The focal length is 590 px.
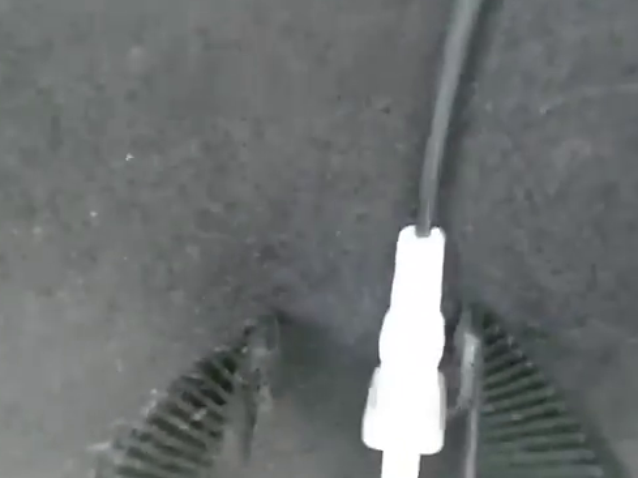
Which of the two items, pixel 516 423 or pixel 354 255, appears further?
pixel 354 255

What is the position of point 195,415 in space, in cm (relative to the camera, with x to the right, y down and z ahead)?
(-2.0, 2.9, 9.6)

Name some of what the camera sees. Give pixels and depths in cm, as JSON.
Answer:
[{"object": "small white plug", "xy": [407, 355], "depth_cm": 11.0}]

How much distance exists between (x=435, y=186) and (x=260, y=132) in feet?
0.106

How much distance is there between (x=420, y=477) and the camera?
0.469ft

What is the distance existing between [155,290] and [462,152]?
0.222 ft

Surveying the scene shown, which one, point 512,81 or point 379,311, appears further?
point 379,311

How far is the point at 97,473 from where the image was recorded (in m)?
0.084

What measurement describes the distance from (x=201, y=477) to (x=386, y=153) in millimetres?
61

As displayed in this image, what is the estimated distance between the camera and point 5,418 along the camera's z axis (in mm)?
146

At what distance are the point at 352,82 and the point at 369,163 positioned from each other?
1.5 centimetres

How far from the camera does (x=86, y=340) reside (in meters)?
0.132

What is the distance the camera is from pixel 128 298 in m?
0.125

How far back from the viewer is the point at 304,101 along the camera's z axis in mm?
102

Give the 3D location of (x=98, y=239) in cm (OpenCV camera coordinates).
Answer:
(-4.4, 0.0, 11.9)

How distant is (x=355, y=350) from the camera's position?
0.416 feet

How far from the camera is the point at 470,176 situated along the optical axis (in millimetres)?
106
